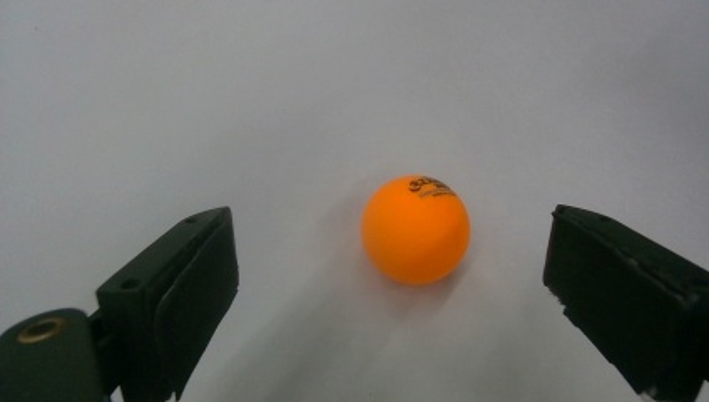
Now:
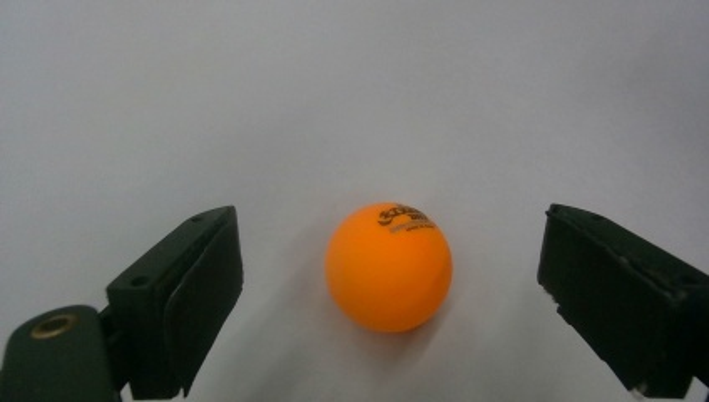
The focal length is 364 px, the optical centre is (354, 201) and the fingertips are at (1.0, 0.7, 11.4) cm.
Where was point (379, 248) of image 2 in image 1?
[409, 211]
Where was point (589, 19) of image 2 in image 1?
[596, 18]
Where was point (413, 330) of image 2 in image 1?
[435, 283]
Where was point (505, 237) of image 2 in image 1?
[516, 211]
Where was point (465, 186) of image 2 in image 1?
[480, 167]
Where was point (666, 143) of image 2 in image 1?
[667, 133]
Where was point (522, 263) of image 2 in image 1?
[531, 237]
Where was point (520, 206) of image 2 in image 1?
[530, 185]
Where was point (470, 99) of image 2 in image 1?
[484, 90]
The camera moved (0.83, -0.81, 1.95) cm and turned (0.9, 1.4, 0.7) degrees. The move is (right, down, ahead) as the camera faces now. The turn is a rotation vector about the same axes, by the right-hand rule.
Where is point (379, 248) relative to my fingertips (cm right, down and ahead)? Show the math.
In image 1: (409, 211)
Lens distortion: small
Corrected for the turn = (409, 211) rotated by (-0.9, -1.4, -0.7) degrees = (400, 216)
Parallax in y = 216 − 248 = -32 px
Pixels from centre = 216 − 201 = 15 px
Depth = (focal length × move down − pixels from centre × move ahead) / parallax = (364 × (-0.81) − 15 × 1.95) / (-32) = (-294.84 − 29.25) / (-32) = -324.09 / (-32) = 10.1 cm
Right of the camera = (x − centre x) × depth / focal length = (379 − 354) × 10.1 / 364 = 0.7 cm
Down from the camera = (y − centre y) × depth / focal length = (248 − 201) × 10.1 / 364 = 1.3 cm
Offset = (right, down, depth) − fingertips = (0.7, 1.3, 10.1) − (1.0, 0.7, 11.4) = (-0.3, 0.6, -1.3) cm
If I closed now, would that point be between the fingertips? yes
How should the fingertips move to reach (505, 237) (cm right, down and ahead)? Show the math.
In image 1: (516, 211)
Lens distortion: small
Corrected for the turn = (516, 211) rotated by (-0.9, -1.4, -0.7) degrees = (506, 215)
Parallax in y = 215 − 237 = -22 px
Pixels from centre = 215 − 201 = 14 px
Depth = (focal length × move down − pixels from centre × move ahead) / parallax = (364 × (-0.81) − 14 × 1.95) / (-22) = (-294.84 − 27.3) / (-22) = -322.14 / (-22) = 14.6 cm
Right of the camera = (x − centre x) × depth / focal length = (505 − 354) × 14.6 / 364 = 6.1 cm
Down from the camera = (y − centre y) × depth / focal length = (237 − 201) × 14.6 / 364 = 1.4 cm
Offset = (right, down, depth) − fingertips = (6.1, 1.4, 14.6) − (1.0, 0.7, 11.4) = (5.1, 0.7, 3.2) cm
If I closed now, would that point be between the fingertips? no
